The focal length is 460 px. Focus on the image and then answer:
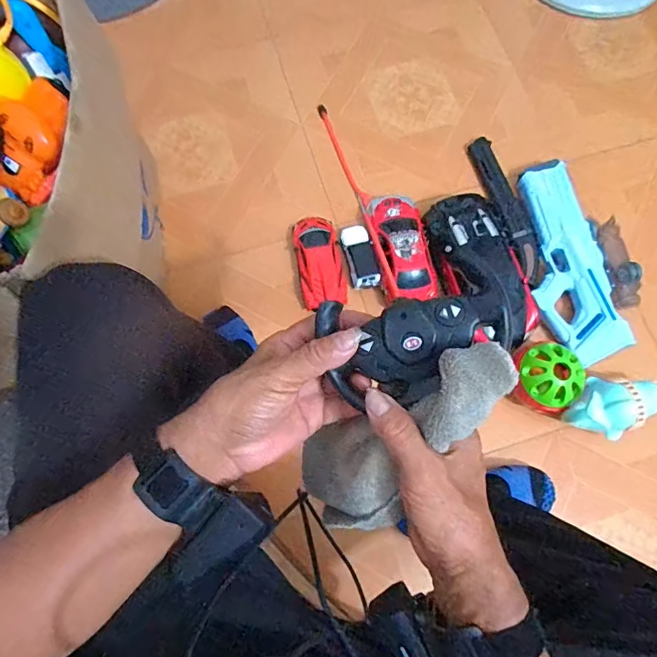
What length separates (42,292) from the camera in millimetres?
399

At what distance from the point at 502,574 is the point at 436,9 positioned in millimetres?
1198

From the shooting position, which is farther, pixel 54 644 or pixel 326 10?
pixel 326 10

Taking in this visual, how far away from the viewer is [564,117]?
3.290 feet

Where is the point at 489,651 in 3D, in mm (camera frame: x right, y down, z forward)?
(96, 192, 273)

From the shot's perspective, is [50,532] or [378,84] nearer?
[50,532]

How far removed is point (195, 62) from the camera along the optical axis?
1000 millimetres

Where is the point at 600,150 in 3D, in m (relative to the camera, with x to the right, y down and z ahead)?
(0.581, -0.381, 0.980)

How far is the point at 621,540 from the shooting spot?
0.76m

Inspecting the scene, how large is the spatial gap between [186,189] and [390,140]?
0.43 meters

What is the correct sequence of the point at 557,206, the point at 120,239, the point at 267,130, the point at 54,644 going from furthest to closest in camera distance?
the point at 267,130
the point at 557,206
the point at 120,239
the point at 54,644

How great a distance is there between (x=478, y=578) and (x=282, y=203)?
769 mm

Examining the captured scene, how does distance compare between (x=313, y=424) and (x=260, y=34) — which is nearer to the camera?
(x=313, y=424)

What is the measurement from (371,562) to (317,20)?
112.7 cm

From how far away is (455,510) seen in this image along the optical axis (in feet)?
0.94

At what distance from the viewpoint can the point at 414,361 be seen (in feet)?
1.05

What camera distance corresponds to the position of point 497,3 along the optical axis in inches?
42.24

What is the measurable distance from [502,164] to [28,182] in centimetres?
85.9

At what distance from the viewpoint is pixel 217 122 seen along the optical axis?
3.213ft

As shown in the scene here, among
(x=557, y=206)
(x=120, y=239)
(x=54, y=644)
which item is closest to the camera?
(x=54, y=644)

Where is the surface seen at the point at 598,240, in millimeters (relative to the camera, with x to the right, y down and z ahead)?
(512, -167, 872)

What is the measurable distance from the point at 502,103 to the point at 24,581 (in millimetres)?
1122

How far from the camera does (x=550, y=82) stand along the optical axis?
1023 millimetres
